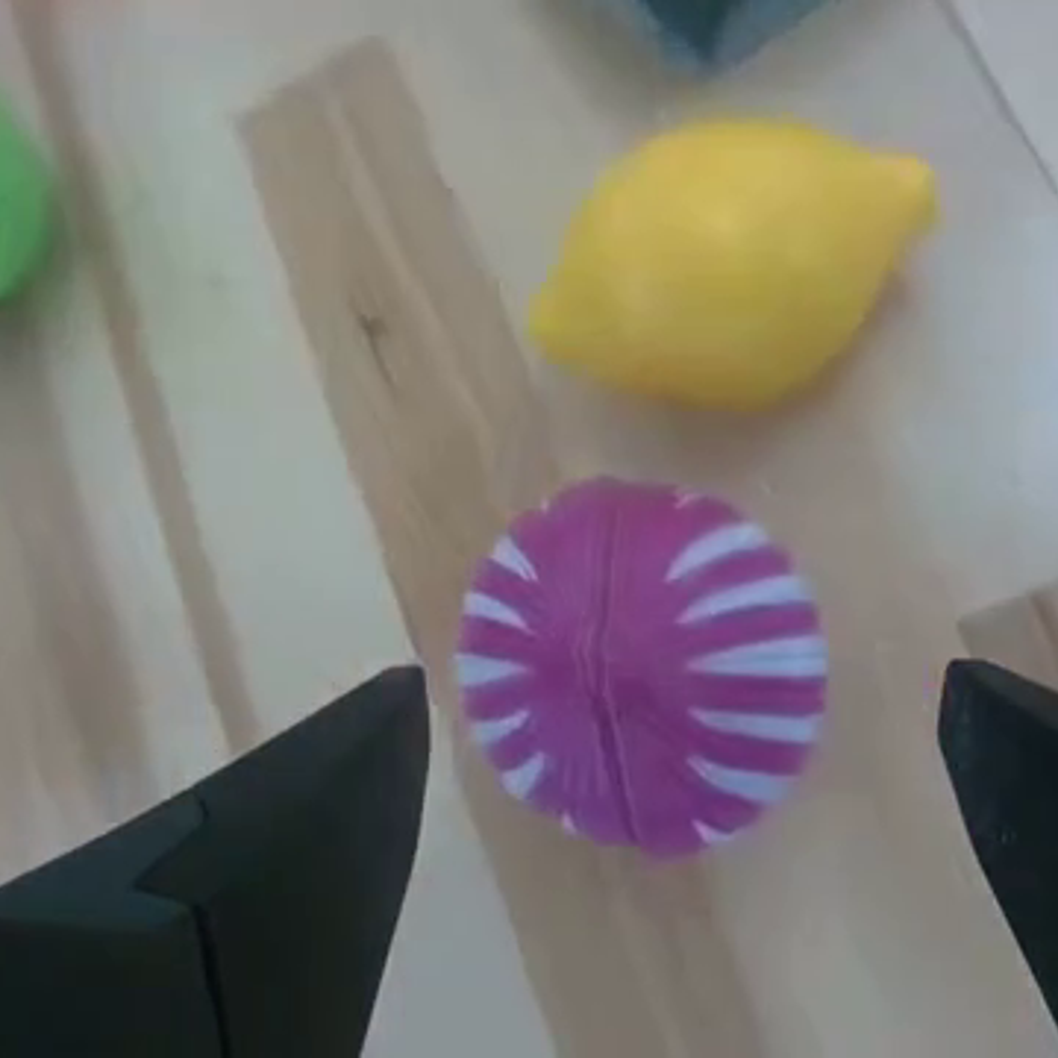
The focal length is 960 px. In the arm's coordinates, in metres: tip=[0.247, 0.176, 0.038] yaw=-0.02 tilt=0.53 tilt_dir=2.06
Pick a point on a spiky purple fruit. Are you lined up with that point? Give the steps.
Spiky purple fruit: at (642, 668)
Where the gripper would land: (709, 688)
Error right in the picture ≈ -0.009 m
Error up in the picture ≈ 0.003 m
Picture right, in the arm's axes = (cos(yaw), sin(yaw)) = (cos(-0.02), sin(-0.02)) = (1.000, -0.020)
Picture up, in the arm's axes = (-sin(yaw), cos(yaw)) = (0.020, 1.000)
Move = error right × picture right + error up × picture up = -0.009 × (1.000, -0.020) + 0.003 × (0.020, 1.000) = (-0.009, 0.003) m
Target = tip + move = (0.247, 0.176) + (-0.009, 0.003) = (0.238, 0.179) m
Distance to move = √((-0.009)² + 0.003²) = 0.009 m
Lined up (within 0.02 m)? 0.009 < 0.02, so yes
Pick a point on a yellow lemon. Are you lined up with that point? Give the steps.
Yellow lemon: at (733, 257)
Where the gripper would land: (709, 688)
Error right in the picture ≈ 0.003 m
Error up in the picture ≈ 0.059 m
Picture right, in the arm's axes = (cos(yaw), sin(yaw)) = (cos(-0.02), sin(-0.02)) = (1.000, -0.020)
Picture up, in the arm's axes = (-sin(yaw), cos(yaw)) = (0.020, 1.000)
Move = error right × picture right + error up × picture up = 0.003 × (1.000, -0.020) + 0.059 × (0.020, 1.000) = (0.004, 0.059) m
Target = tip + move = (0.247, 0.176) + (0.004, 0.059) = (0.251, 0.235) m
Distance to move = √(0.004² + 0.059²) = 0.059 m
Lined up (within 0.02 m)? 0.059 ≥ 0.02, so no
